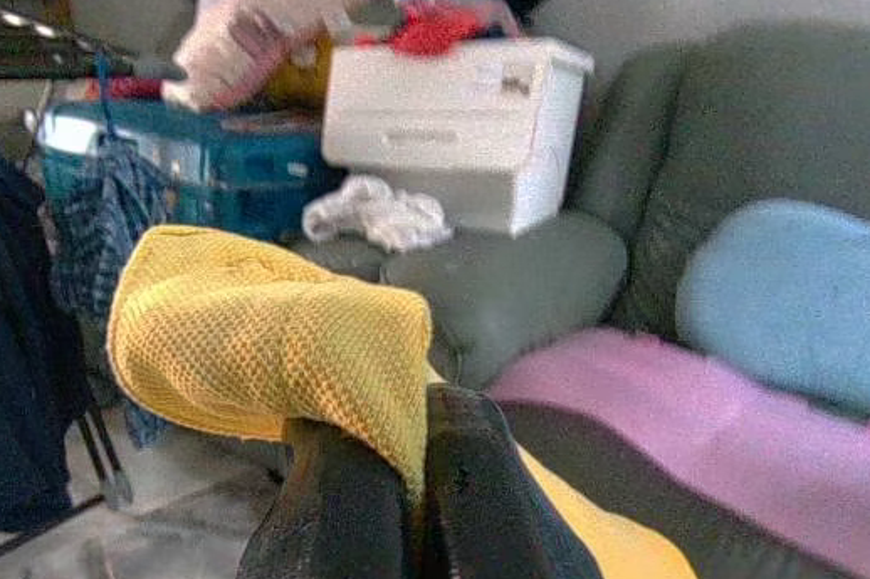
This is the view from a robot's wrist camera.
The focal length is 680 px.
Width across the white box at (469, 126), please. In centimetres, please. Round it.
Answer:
24
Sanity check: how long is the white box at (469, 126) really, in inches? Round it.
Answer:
18
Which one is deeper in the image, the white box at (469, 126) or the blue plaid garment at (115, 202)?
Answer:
white box
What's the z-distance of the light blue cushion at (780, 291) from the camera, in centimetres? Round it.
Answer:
100
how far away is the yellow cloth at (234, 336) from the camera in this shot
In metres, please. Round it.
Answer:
0.08
